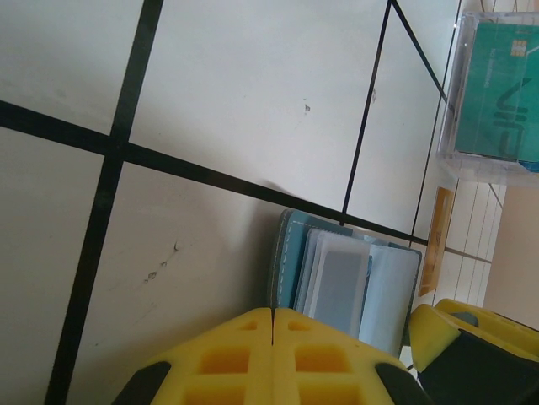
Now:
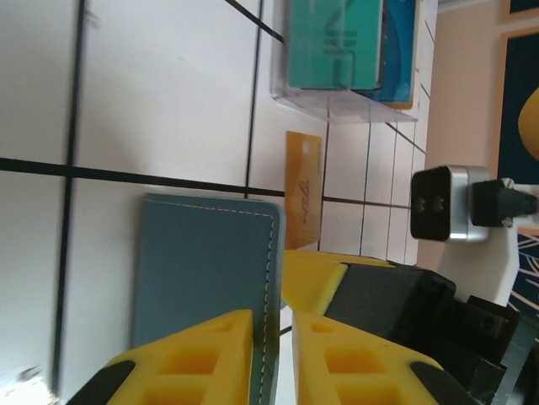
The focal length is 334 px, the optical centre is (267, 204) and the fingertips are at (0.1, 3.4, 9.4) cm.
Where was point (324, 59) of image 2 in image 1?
[493, 130]
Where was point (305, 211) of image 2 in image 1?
[435, 259]
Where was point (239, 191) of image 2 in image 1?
[407, 238]
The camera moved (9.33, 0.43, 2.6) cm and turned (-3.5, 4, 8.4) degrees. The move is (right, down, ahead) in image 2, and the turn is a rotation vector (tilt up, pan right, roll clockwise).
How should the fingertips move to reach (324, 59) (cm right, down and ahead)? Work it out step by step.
Match in image 1: (493, 130)
Lens distortion: small
Without the rotation = (493, 130) rotated by (3.5, -4, -8.4) degrees = (450, 82)
Shift in x = 450 − 324 = 126 px
Pixels from centre = 450 − 267 = 183 px
Depth = (focal length × move right − pixels from centre × move ahead) / shift = (334 × 9.33 − 183 × 2.6) / 126 = (3116.22 − 475.8) / 126 = 2640.42 / 126 = 21.0 cm
Right of the camera = (x − centre x) × depth / focal length = (324 − 267) × 21.0 / 334 = 3.6 cm
Down from the camera = (y − centre y) × depth / focal length = (59 − 204) × 21.0 / 334 = -9.1 cm
From the fingertips = (right, down, depth) − fingertips = (3.6, -9.1, 21.0) − (0.1, 3.4, 9.4) = (3.5, -12.5, 11.6) cm
Between the fingers? no
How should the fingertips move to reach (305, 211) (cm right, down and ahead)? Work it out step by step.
Match in image 1: (435, 259)
Lens distortion: small
Without the rotation = (435, 259) rotated by (3.5, -4, -8.4) degrees = (410, 214)
Shift in x = 410 − 305 = 105 px
Pixels from centre = 410 − 267 = 143 px
Depth = (focal length × move right − pixels from centre × move ahead) / shift = (334 × 9.33 − 143 × 2.6) / 105 = (3116.22 − 371.8) / 105 = 2744.42 / 105 = 26.1 cm
Right of the camera = (x − centre x) × depth / focal length = (305 − 267) × 26.1 / 334 = 3.0 cm
Down from the camera = (y − centre y) × depth / focal length = (211 − 204) × 26.1 / 334 = 0.5 cm
From the fingertips = (right, down, depth) − fingertips = (3.0, 0.5, 26.1) − (0.1, 3.4, 9.4) = (2.9, -2.9, 16.7) cm
Between the fingers? no
